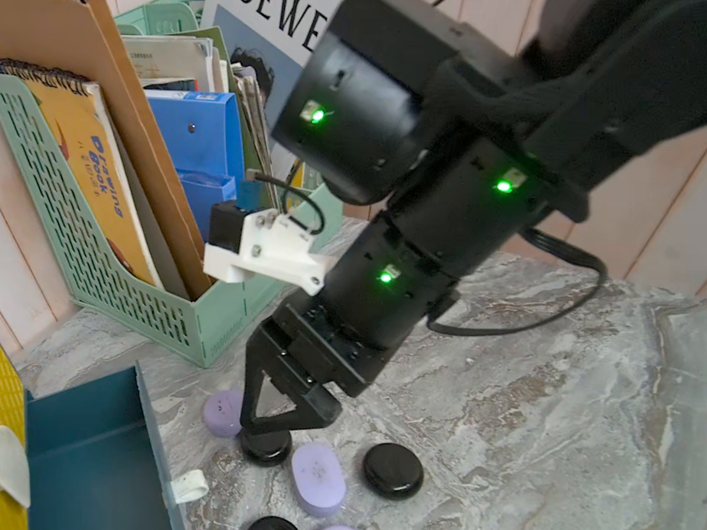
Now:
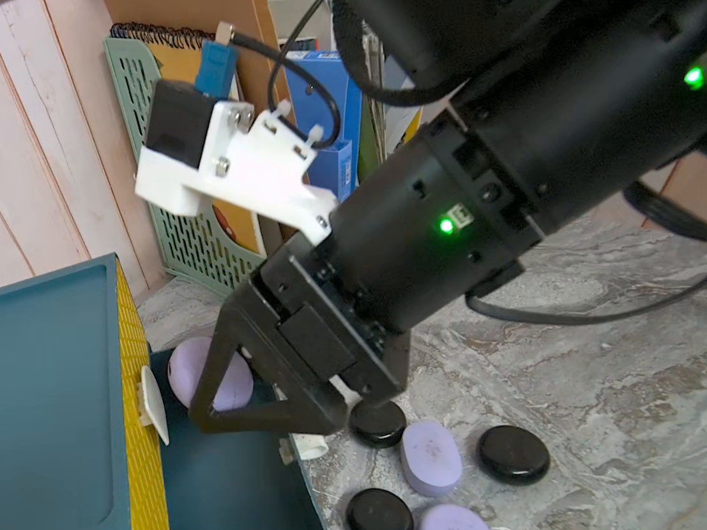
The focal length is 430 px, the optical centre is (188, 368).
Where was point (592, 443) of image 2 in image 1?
[460, 453]
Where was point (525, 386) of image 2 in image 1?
[404, 402]
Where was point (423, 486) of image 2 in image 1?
[313, 509]
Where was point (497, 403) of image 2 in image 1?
[380, 420]
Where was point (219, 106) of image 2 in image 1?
moved
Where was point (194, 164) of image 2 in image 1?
moved
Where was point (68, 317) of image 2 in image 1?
out of view
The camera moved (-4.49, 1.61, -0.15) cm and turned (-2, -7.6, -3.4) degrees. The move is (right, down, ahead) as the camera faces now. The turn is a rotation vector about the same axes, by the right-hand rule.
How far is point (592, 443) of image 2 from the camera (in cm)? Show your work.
Match in image 1: (460, 453)
Lens distortion: small
Without the rotation = (460, 453) rotated by (2, 7.6, 3.4) degrees = (539, 464)
Disparity in x = 539 − 592 = -53 px
Pixels from centre = 539 − 188 = 351 px
Depth = (focal length × move right − pixels from centre × move ahead) ÷ disparity = (430 × (-4.49) − 351 × (-0.15)) ÷ (-53) = (-1930.7 − (-52.65)) ÷ (-53) = -1878.05 ÷ (-53) = 35.4 cm
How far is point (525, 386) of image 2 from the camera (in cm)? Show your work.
Match in image 1: (404, 402)
Lens distortion: small
Without the rotation = (404, 402) rotated by (2, 7.6, 3.4) degrees = (478, 405)
Disparity in x = 478 − 525 = -47 px
Pixels from centre = 478 − 188 = 290 px
Depth = (focal length × move right − pixels from centre × move ahead) ÷ disparity = (430 × (-4.49) − 290 × (-0.15)) ÷ (-47) = (-1930.7 − (-43.5)) ÷ (-47) = -1887.2 ÷ (-47) = 40.2 cm
